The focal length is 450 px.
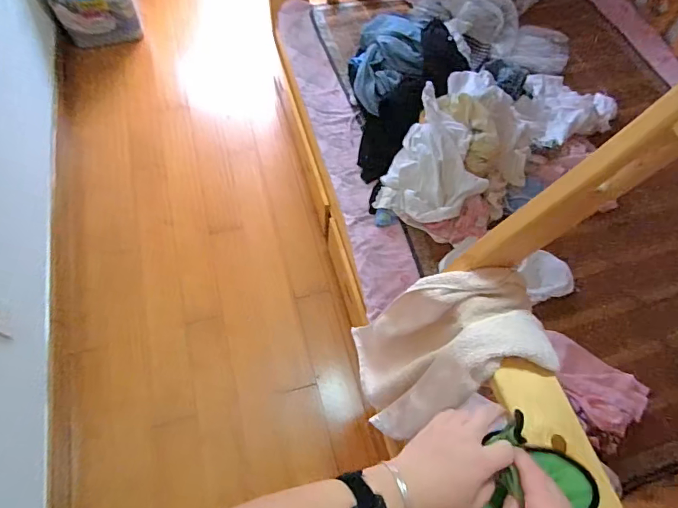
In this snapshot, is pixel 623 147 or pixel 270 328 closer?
pixel 623 147

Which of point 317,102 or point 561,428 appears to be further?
point 317,102

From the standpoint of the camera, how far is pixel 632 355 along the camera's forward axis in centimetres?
128.9

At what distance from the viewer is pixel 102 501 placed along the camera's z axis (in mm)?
1188

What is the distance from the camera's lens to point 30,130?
141.2 centimetres

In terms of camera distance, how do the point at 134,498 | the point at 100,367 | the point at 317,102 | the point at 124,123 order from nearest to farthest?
the point at 134,498, the point at 100,367, the point at 317,102, the point at 124,123

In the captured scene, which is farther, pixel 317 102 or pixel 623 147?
pixel 317 102

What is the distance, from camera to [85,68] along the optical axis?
1771mm

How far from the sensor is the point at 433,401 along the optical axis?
0.62 meters

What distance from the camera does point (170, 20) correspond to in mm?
2010

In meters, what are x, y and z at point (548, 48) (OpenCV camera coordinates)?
(0.757, -0.742, 1.619)

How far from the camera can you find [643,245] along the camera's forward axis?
131.9 cm

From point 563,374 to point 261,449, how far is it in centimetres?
83.6

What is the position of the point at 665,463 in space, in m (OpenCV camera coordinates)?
(0.810, 0.521, 1.110)

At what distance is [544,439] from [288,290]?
105.0 centimetres

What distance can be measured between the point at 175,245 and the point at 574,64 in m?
1.61

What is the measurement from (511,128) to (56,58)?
1692mm

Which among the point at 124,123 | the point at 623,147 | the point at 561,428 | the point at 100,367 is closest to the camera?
the point at 623,147

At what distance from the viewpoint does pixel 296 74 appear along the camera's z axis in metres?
1.56

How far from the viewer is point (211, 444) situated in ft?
4.12

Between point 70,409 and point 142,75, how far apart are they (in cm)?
129.3

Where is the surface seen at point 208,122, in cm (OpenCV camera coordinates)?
(-51.5, -51.9, 176.9)

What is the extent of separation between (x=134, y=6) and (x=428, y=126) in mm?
1314
